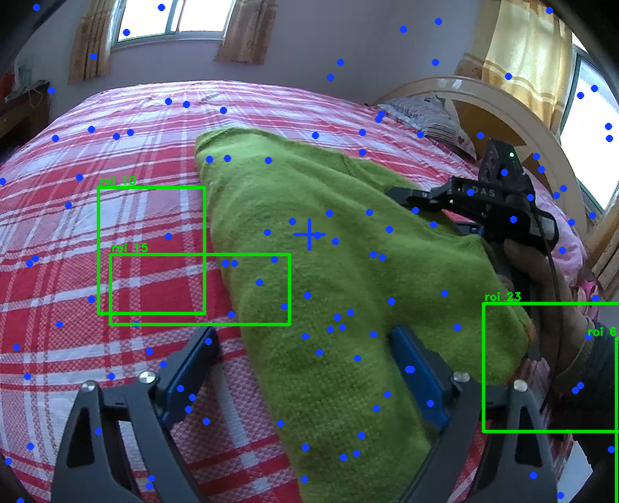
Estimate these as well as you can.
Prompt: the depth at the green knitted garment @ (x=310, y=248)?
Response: 10.4 centimetres

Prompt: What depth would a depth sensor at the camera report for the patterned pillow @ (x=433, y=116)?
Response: 93.0 centimetres

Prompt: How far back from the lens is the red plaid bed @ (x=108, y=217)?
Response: 14.1 centimetres

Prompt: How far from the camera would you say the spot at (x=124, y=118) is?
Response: 30.0 centimetres

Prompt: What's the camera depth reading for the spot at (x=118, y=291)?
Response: 10.8 centimetres

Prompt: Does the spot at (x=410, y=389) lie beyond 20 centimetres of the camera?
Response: no

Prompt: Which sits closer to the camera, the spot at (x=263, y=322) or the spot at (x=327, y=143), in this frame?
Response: the spot at (x=263, y=322)

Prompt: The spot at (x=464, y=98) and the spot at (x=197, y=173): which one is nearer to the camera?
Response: the spot at (x=197, y=173)

